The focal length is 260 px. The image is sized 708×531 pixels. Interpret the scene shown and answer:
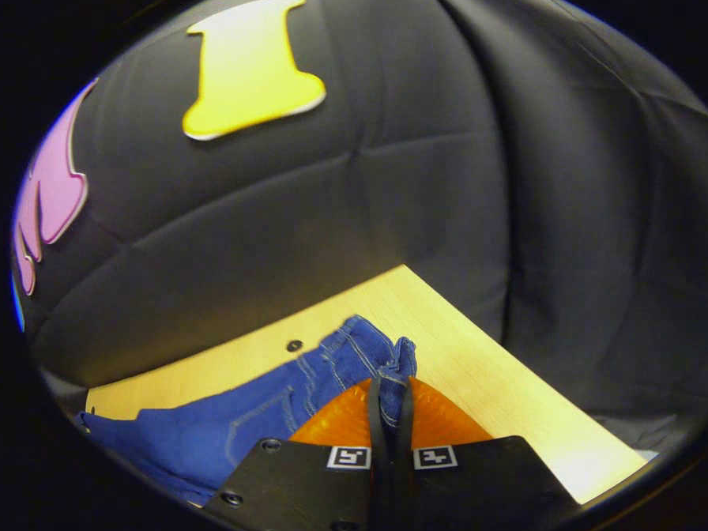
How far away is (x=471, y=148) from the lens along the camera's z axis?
298 mm

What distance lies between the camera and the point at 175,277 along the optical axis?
250mm

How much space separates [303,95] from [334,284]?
271mm

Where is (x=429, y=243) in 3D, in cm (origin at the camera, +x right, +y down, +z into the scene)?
(11.5, -3.8, 37.6)

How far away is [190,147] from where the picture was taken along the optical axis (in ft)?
0.595

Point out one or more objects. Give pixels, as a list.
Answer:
- waist (382, 358)

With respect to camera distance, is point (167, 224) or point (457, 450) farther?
point (167, 224)

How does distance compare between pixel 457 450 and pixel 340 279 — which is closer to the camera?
pixel 457 450

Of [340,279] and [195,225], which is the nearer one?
[195,225]

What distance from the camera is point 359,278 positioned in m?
0.365

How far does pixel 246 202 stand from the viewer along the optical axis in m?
0.240

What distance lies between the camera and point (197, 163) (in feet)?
0.638

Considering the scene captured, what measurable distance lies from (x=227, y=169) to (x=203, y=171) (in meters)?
0.026

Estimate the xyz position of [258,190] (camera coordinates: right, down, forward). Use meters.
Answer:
(-0.099, -0.086, 0.238)

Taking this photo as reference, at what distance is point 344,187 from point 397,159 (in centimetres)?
7.5

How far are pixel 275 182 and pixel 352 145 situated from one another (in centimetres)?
9.2

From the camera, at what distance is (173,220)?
0.704ft

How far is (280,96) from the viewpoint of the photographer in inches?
7.36
